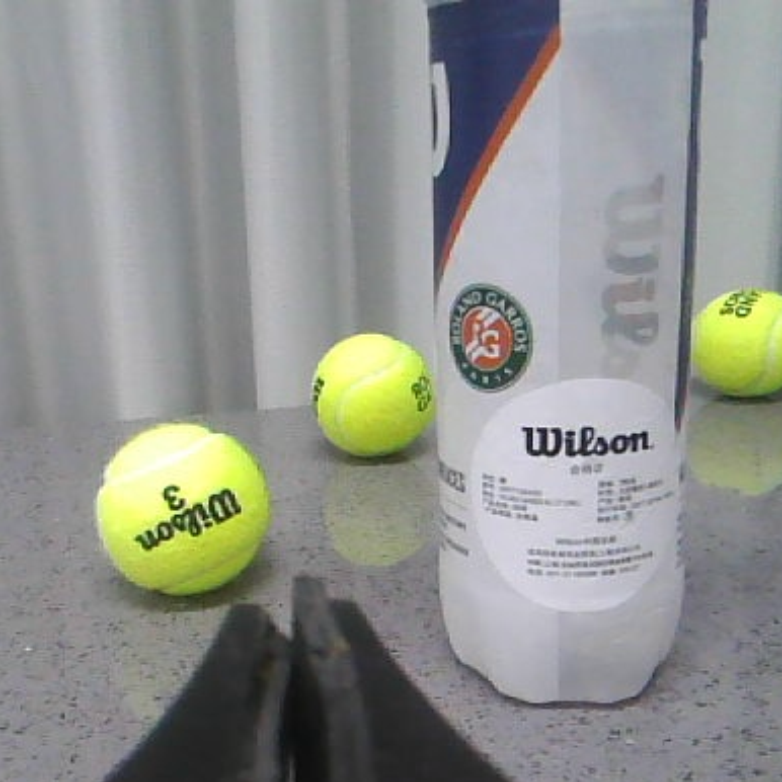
[request] Before I pick it up, is the ball wider than 3 centimeters? (Y/N)
[reply] Y
[request] The can at [564, 345] is how far from the ball at [181, 509]?
[reply] My estimate is 15.9 centimeters.
[request] which is nearer, the can or the ball
[reply] The can, it seems.
